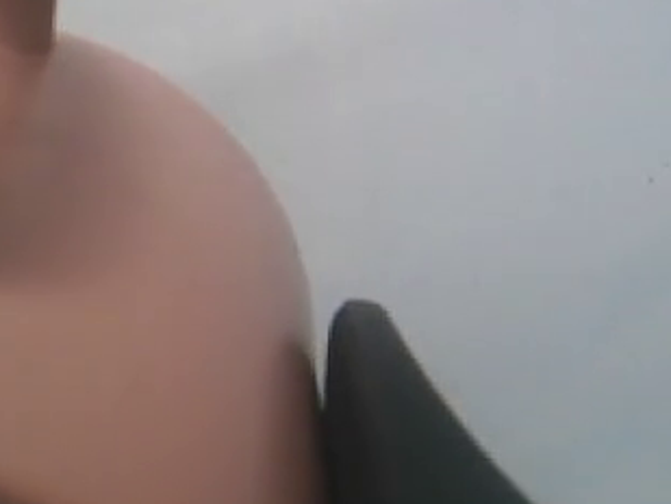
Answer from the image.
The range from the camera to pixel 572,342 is 20.4 cm.
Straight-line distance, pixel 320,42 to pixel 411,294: 5.0 cm.
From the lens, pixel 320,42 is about 18.4 cm away.
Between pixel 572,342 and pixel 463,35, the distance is 6.1 cm.
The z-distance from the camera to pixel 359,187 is 19.2 cm.
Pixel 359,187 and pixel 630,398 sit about 6.6 cm from each other.
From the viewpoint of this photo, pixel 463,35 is 18.6 cm away.
